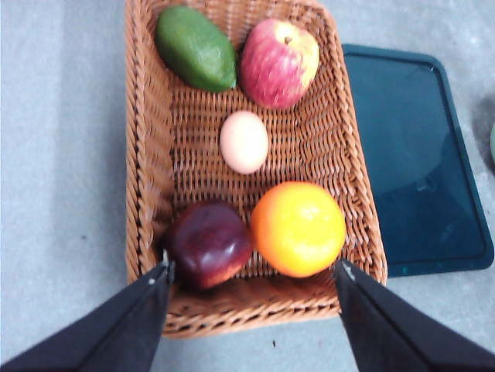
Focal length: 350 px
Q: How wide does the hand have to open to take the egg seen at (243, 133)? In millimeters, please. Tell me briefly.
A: I'd estimate 42 mm.
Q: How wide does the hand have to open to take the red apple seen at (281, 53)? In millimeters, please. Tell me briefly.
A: I'd estimate 67 mm.
